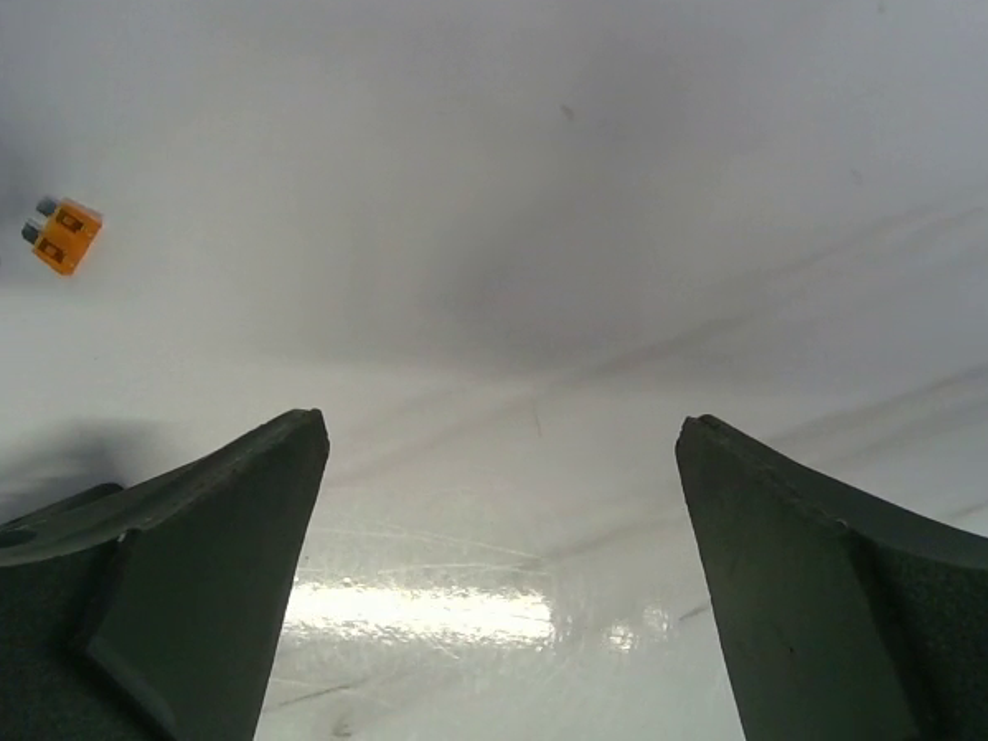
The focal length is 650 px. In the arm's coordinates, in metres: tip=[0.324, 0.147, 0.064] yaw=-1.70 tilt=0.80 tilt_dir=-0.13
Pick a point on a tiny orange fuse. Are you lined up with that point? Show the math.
Tiny orange fuse: pixel (60, 238)
Spot straight below the gripper: (497, 395)
Gap right in the image ≈ -0.128 m
Gap up in the image ≈ 0.048 m
Image right, in the arm's axes = (cos(yaw), sin(yaw)) = (cos(-1.70), sin(-1.70)) = (-0.129, -0.992)
Image up, in the arm's axes = (-sin(yaw), cos(yaw)) = (0.992, -0.129)
Move = gap right × image right + gap up × image up = -0.128 × (-0.129, -0.992) + 0.048 × (0.992, -0.129) = (0.064, 0.121) m
New position = tip + move = (0.324, 0.147) + (0.064, 0.121) = (0.388, 0.268) m
Length of the move = √(0.064² + 0.121²) = 0.137 m
Lined up (within 0.02 m)? 0.137 ≥ 0.02, so no
